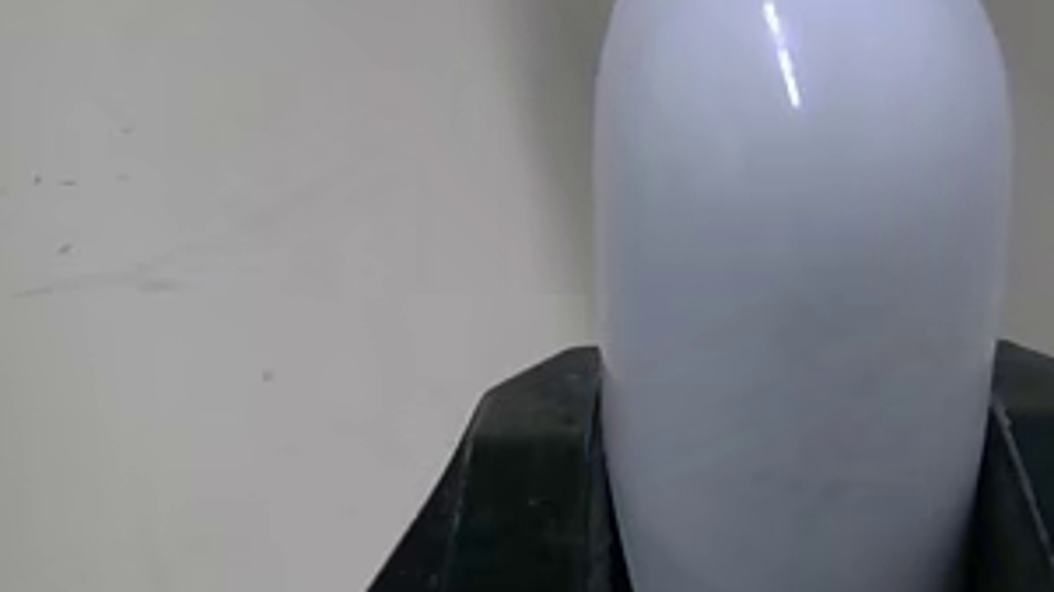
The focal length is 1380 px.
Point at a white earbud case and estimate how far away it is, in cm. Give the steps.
Location: (803, 310)
Endpoints: (597, 322), (999, 322)
Apparent size = 999 − 597 = 402 px
Physical size ≈ 2.1 cm
Distance from the camera = focal length × physical size / apparent size = 1380 × 2.1 / 402 = 7.2 cm
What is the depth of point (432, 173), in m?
0.209
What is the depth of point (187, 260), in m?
0.203
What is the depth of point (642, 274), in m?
0.070
